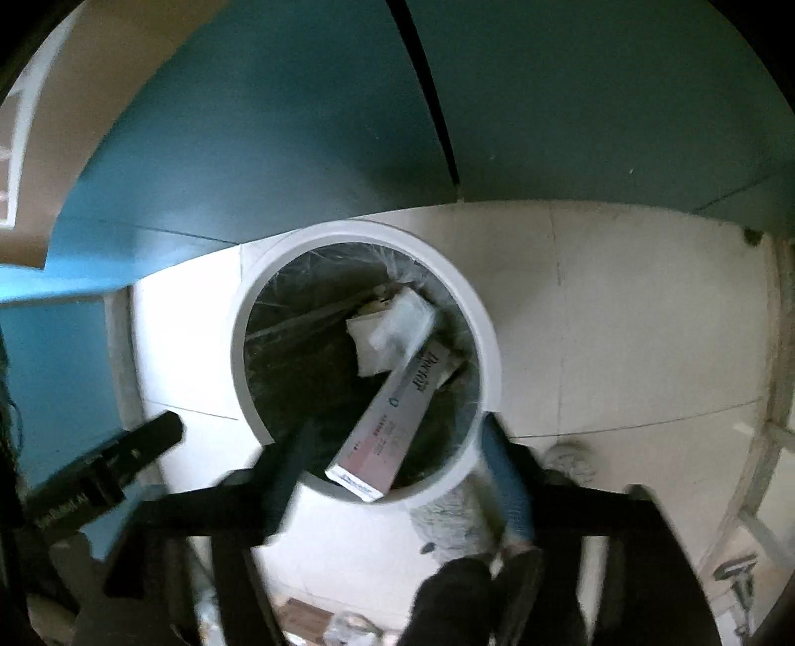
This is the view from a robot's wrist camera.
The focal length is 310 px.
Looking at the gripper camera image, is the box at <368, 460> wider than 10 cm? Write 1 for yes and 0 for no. 0
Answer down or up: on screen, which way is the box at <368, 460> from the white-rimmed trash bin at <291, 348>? down
